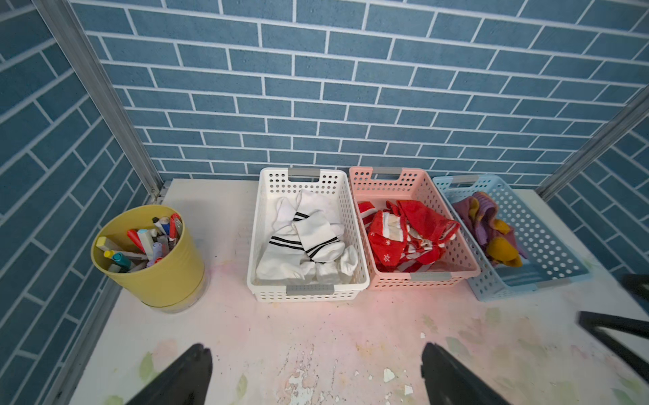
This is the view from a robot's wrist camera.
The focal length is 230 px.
* **the white sock at (323, 246) depth from viewpoint:** 50.3 cm.
* **true length of the white sock at (323, 246):** 12.1 cm.
* **width across the white sock at (323, 246):** 7.6 cm.
